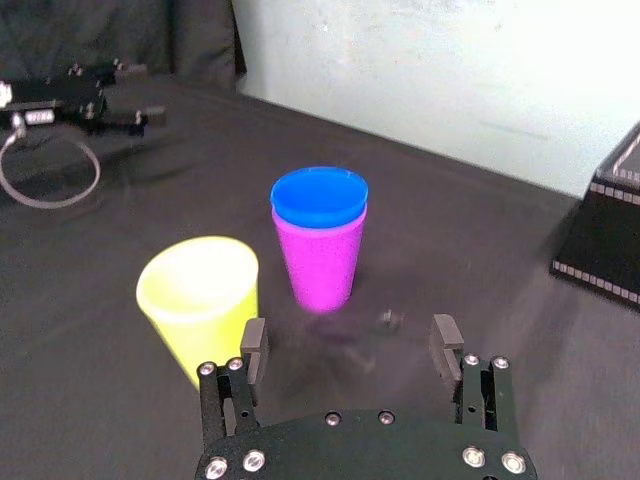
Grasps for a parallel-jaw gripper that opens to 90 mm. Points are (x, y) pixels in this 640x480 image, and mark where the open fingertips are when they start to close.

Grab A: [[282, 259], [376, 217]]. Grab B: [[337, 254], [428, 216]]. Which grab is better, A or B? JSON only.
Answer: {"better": "A", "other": "finger_hits_object"}

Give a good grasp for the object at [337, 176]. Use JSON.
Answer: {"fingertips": [[260, 228], [380, 224]]}

